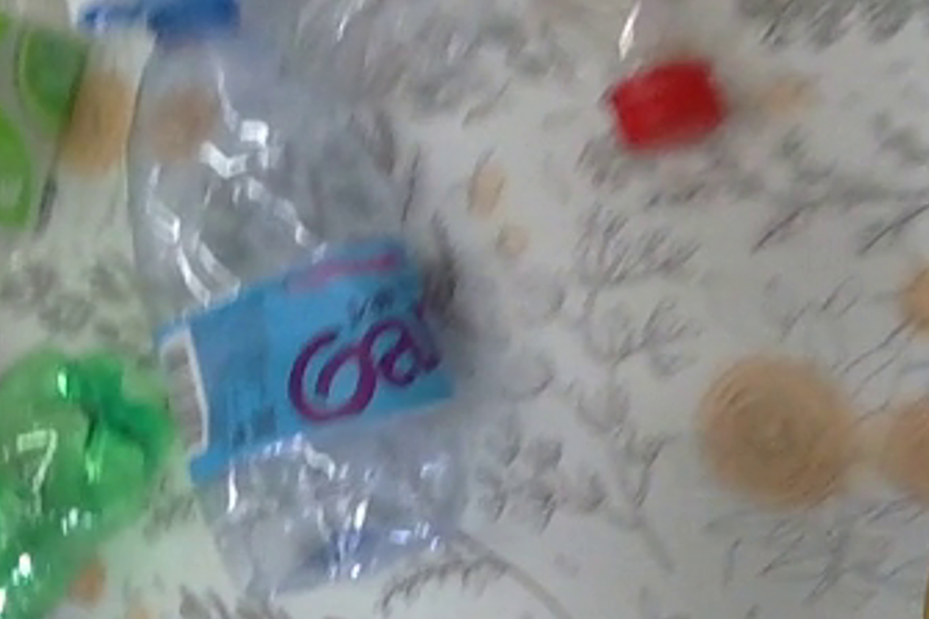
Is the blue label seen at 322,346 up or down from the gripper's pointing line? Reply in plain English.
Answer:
In the tool frame, the vertical direction toward the blue label seen at 322,346 is down.
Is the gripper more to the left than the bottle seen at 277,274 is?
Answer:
no
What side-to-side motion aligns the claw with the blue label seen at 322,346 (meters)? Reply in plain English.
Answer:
To be in line with the blue label seen at 322,346, the fingertips should slide 0.016 metres to the left.
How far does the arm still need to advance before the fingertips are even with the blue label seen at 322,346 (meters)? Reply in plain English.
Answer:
Ignoring sideways offset, the blue label seen at 322,346 is ahead of the fingertips along the gripper's pointing direction by 0.177 metres.
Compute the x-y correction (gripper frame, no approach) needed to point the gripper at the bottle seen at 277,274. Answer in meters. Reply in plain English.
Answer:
The sideways and vertical offset from the gripper's axis to the bottle seen at 277,274 is 0.029 metres to the left and 0.085 metres down.
